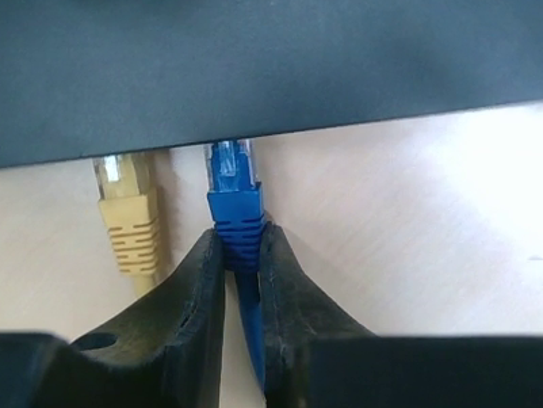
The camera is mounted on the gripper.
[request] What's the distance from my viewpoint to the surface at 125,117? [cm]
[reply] Roughly 12.1 cm from the viewpoint.
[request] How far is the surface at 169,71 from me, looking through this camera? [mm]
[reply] Roughly 118 mm.
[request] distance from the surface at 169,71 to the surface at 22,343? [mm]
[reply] 92 mm or so.
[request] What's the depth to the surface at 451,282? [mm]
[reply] Somewhere near 153 mm.
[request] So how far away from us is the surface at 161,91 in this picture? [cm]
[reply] Its depth is about 11.9 cm.
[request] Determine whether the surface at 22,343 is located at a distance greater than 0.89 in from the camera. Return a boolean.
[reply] True
